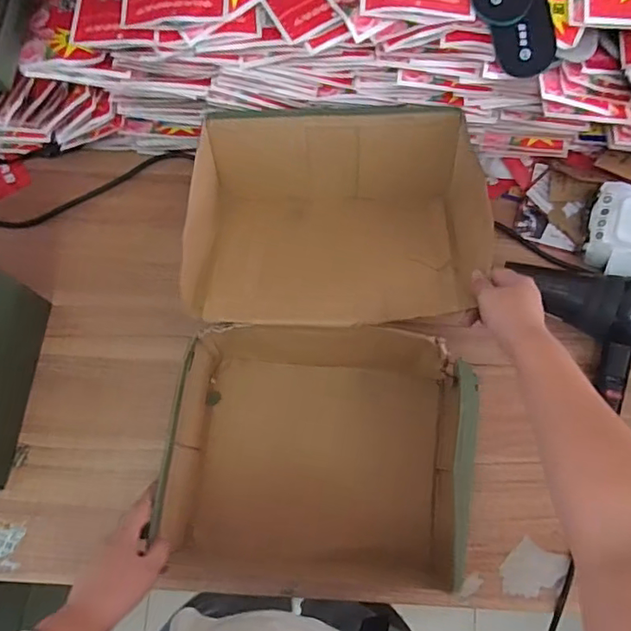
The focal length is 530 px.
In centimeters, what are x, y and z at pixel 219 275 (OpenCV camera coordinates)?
(-11.4, -4.6, 64.9)

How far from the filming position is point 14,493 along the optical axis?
2.203 ft

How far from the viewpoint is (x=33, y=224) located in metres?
0.802

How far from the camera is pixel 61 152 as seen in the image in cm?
82.2

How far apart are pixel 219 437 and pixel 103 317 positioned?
9.32 inches

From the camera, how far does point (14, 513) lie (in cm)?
66.5

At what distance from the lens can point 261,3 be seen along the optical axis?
0.622m

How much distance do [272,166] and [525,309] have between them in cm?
40.9

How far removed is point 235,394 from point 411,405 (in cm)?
23.1

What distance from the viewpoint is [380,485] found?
2.182ft

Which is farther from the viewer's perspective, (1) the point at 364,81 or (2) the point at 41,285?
(2) the point at 41,285

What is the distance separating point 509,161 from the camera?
0.756 meters

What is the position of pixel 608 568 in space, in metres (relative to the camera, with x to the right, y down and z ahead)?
(0.187, 0.162, 0.324)

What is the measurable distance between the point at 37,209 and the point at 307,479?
1.811ft

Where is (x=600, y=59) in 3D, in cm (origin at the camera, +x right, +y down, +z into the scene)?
(32.4, -28.9, 61.7)

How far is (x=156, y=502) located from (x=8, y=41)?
0.560m

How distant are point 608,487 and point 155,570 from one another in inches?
15.90

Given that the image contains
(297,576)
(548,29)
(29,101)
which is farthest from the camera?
(29,101)

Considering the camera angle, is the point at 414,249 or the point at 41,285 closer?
the point at 414,249

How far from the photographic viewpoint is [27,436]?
0.693 m

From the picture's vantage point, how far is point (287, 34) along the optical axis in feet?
1.964

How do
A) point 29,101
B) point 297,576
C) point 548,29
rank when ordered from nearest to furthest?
point 548,29 → point 297,576 → point 29,101

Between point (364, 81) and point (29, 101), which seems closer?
point (364, 81)
